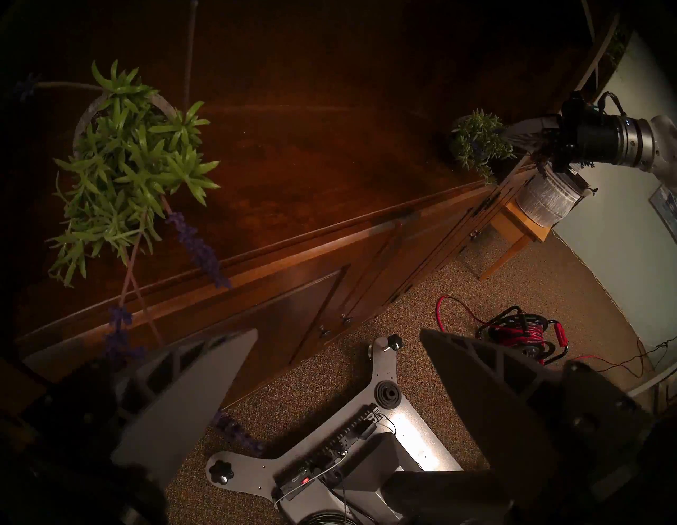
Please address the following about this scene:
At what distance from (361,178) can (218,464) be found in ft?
2.299

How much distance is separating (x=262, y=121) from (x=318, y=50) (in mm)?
163

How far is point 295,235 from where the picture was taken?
0.260 metres

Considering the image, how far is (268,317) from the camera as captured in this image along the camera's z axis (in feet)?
1.076

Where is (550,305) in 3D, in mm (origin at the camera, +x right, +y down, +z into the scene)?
(1577, 307, 1711)

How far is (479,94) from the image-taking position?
0.559m

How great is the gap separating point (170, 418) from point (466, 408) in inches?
3.54

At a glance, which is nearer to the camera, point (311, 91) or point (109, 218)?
point (109, 218)

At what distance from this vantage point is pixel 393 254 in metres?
0.472

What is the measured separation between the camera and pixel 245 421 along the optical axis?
75.6cm

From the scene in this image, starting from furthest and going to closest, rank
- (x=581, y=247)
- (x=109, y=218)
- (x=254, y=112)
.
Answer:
(x=581, y=247) → (x=254, y=112) → (x=109, y=218)

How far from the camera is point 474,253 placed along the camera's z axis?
1724 millimetres

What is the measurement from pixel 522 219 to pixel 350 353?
1.137 meters

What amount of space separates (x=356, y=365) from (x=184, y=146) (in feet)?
3.186

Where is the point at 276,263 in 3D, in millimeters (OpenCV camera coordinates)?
(-58, 0, 242)

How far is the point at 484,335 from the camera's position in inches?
48.85

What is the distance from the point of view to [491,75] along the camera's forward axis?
52.0 cm

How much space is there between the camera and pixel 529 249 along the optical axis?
209.7cm

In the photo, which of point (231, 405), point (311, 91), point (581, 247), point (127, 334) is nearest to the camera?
point (127, 334)

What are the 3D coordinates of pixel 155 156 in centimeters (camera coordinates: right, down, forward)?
(-10.2, -6.0, 12.9)

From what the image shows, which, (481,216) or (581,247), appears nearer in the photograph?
(481,216)

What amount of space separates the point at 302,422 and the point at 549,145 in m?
0.949

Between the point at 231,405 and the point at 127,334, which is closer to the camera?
the point at 127,334
